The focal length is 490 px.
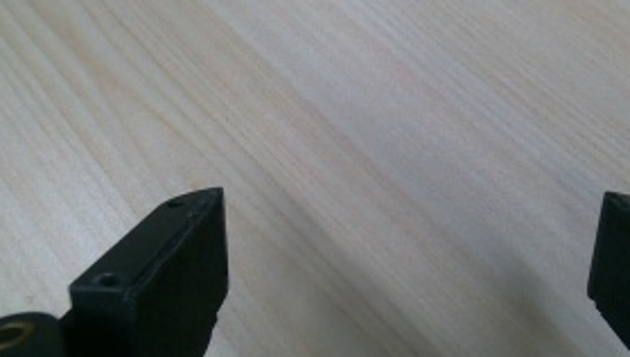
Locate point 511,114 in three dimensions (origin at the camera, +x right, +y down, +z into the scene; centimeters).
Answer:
(5.4, -1.8, 13.1)

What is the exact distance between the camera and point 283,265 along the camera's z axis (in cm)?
12.8

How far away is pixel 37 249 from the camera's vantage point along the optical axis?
0.456 feet

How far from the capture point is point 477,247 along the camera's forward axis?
0.122 meters

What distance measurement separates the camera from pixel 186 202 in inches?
3.50

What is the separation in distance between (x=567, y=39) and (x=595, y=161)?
0.038m

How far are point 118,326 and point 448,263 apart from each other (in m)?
0.082

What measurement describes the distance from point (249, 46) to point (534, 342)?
0.112m

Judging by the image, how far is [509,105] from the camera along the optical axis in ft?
0.433

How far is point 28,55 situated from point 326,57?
93 millimetres

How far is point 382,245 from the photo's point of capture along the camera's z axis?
0.126 meters

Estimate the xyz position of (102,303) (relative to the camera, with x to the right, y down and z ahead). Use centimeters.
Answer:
(-2.6, 1.6, 6.4)

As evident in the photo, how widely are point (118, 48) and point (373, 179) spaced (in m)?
0.089

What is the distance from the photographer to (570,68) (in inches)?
5.21

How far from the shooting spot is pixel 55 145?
148 mm

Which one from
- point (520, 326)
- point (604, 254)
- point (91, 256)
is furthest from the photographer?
point (91, 256)

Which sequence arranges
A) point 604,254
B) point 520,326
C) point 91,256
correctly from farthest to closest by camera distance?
point 91,256
point 520,326
point 604,254

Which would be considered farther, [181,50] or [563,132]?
[181,50]

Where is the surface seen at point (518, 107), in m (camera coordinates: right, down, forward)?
(0.056, -0.020, 0.131)

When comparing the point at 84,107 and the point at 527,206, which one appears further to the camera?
the point at 84,107

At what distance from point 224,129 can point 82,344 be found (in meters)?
0.084

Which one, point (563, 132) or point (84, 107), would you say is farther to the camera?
point (84, 107)

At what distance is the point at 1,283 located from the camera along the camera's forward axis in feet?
0.452
